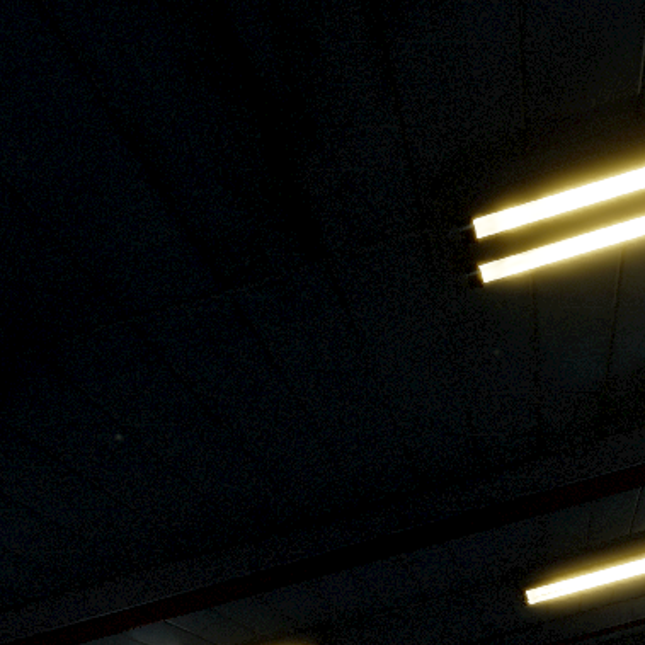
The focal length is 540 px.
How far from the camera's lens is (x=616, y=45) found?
1320mm

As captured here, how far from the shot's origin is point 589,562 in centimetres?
386

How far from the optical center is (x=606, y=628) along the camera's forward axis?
5104 millimetres

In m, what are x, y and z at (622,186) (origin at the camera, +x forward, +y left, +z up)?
(1.37, -0.81, 0.36)

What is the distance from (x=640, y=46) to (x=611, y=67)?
8cm

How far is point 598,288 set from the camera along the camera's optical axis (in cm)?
193

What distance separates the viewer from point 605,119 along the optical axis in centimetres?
146

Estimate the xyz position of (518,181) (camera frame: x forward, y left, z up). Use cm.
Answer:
(144, -55, 39)

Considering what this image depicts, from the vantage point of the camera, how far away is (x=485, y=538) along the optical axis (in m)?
3.51

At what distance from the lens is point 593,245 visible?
1505 mm

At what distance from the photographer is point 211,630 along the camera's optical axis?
4072 mm

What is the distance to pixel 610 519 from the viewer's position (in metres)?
3.57

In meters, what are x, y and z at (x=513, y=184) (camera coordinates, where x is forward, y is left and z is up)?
(1.45, -0.53, 0.38)
